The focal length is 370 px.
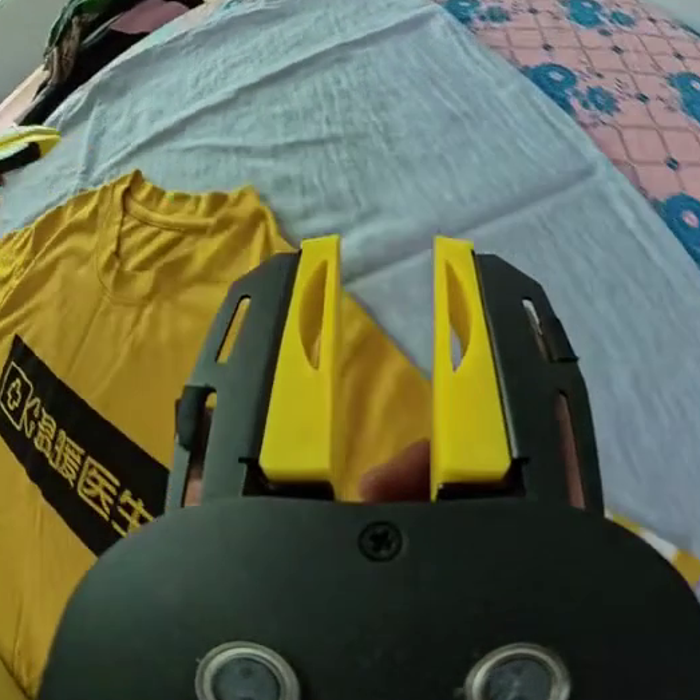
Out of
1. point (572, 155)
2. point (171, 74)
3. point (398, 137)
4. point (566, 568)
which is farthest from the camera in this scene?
point (171, 74)

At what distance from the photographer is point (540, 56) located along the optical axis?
0.274 m

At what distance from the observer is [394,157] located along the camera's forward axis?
11.16 inches

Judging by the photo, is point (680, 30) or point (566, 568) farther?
point (680, 30)

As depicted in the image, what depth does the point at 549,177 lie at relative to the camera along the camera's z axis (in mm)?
239

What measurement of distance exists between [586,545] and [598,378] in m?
0.197

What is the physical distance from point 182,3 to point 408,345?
5.496 feet

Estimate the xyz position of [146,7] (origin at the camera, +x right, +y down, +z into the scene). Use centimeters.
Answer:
(-86.3, -124.3, 92.4)

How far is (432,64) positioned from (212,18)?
17.62 inches

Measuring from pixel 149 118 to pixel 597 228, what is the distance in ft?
1.817

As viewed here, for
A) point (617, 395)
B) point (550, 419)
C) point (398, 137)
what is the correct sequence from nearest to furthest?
point (550, 419)
point (617, 395)
point (398, 137)

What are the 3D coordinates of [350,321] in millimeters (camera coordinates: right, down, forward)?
(0, -19, 255)

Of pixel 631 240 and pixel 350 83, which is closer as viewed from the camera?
pixel 631 240

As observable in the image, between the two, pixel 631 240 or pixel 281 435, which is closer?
pixel 281 435

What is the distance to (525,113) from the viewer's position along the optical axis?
10.09 inches

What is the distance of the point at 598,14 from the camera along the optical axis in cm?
26.6

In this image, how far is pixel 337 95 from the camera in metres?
0.323

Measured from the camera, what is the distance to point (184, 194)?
0.339 m

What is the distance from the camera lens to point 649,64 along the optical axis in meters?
0.234

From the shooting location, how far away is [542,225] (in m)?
0.234

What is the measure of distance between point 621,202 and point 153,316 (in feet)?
1.304

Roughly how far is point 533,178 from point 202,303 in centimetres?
28.3

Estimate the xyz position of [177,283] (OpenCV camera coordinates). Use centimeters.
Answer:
(-15.2, -5.2, 30.8)
